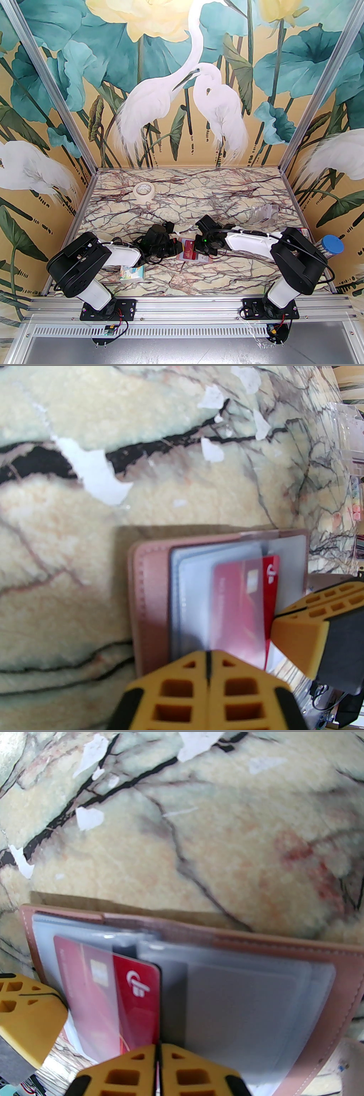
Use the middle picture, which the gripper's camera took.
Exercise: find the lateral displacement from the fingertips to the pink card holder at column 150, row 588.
13 millimeters to the left
